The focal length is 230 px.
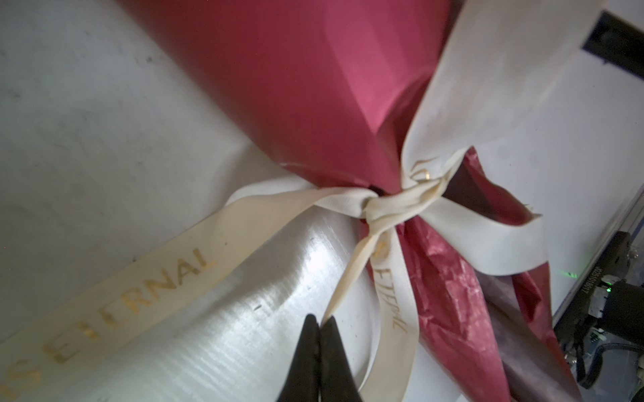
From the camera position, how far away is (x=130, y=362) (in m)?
0.092

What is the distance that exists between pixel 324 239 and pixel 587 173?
318 mm

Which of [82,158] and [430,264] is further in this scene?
[430,264]

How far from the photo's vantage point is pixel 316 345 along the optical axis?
7.5 cm

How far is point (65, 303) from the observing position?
80 mm

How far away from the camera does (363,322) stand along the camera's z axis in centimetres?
14.2

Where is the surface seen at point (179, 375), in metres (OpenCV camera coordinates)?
(-0.063, 0.073, 0.100)

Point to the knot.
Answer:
(383, 205)

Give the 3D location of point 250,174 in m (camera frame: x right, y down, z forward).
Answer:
(-0.031, -0.011, 0.099)

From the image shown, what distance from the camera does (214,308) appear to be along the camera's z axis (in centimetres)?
10.2

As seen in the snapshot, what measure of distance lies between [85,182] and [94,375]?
7.0 centimetres

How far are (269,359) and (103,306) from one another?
0.076 meters

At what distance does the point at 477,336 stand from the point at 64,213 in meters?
0.189

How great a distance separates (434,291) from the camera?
0.403ft

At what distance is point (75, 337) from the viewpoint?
0.081 meters

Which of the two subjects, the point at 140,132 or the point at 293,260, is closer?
the point at 140,132

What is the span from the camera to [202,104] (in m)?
0.087

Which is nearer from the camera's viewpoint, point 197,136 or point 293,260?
point 197,136
